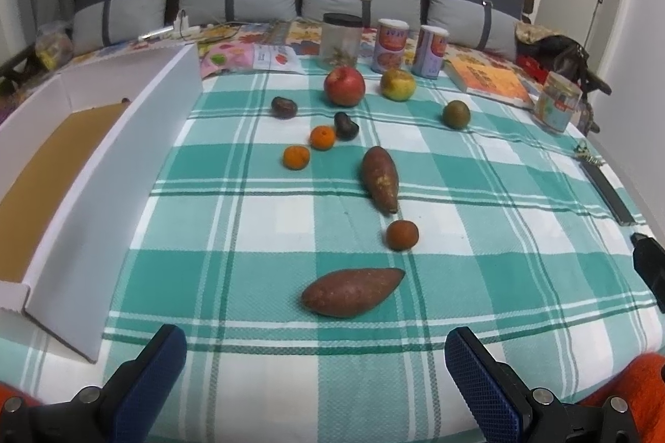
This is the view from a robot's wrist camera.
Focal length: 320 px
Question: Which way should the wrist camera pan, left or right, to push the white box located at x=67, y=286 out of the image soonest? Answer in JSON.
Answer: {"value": "right"}

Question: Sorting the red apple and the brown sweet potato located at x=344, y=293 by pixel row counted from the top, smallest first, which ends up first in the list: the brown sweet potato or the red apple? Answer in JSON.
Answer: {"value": "the red apple"}

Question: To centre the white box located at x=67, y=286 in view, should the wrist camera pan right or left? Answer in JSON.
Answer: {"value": "left"}

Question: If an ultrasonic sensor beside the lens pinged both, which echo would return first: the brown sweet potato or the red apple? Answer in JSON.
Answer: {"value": "the brown sweet potato"}

